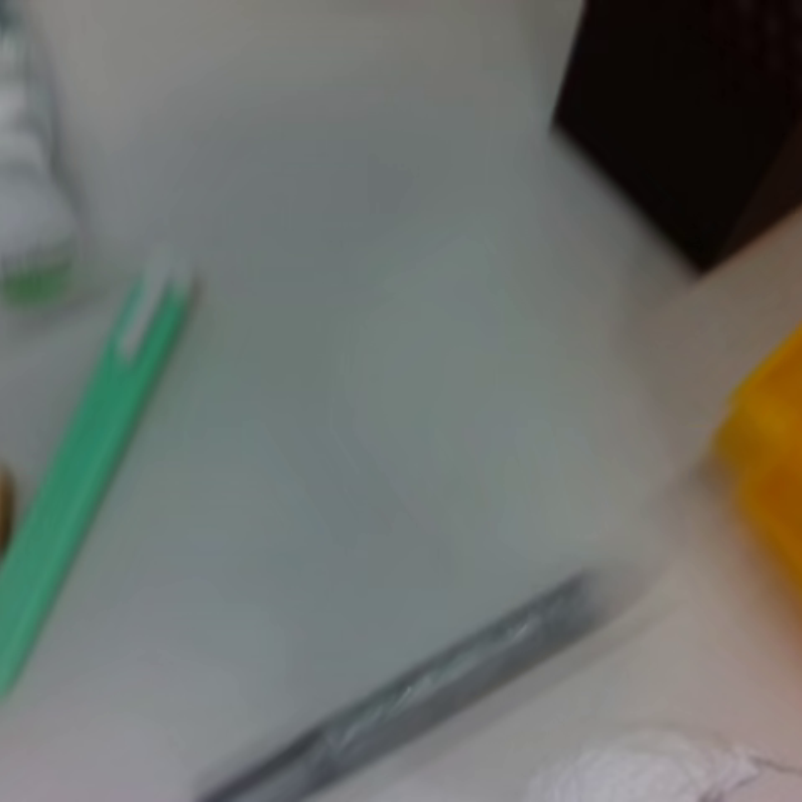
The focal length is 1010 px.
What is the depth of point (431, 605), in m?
0.275
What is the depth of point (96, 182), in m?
0.324
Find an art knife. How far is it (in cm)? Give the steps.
Position in the image: (76, 485)
Edges: (49, 466), (106, 493)
Size in pixels = sqrt((106 - 49)^2 + (493 - 466)^2) = 63 px
Physical size ≈ 1.7 cm
Depth = focal length * physical size / size in pixels = 1010 * 1.7 / 63 = 27.3 cm
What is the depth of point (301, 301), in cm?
31.0
